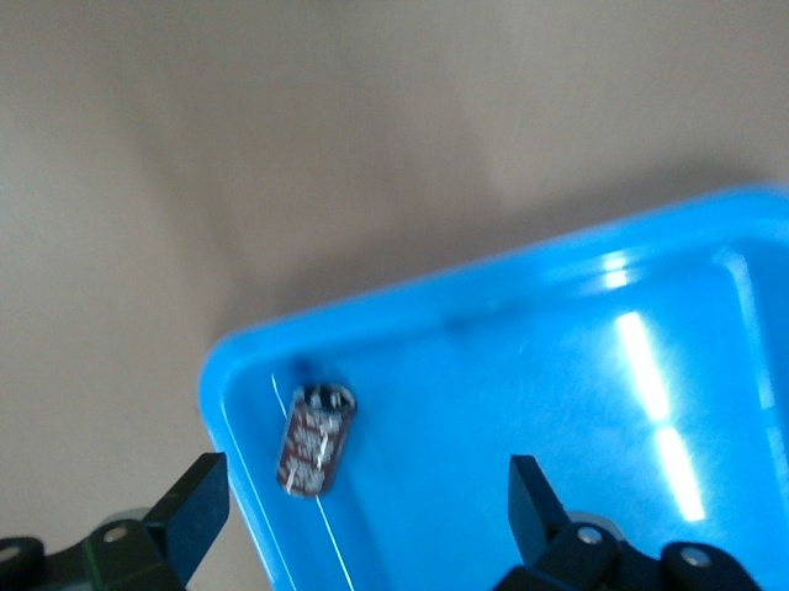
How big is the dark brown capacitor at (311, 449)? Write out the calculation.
Actual span ≈ 5.4 cm
Opposite edges: (298, 495), (330, 384)
Span in pixels = √((330 − 298)² + (495 − 384)²) = 116 px
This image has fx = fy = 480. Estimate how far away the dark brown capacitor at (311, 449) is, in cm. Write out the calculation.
Depth = focal length × actual span / span in pixels = 480 × 5.4 / 116 = 22.3 cm
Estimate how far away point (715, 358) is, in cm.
19.5
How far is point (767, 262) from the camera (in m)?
0.174
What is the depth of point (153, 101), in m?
0.223
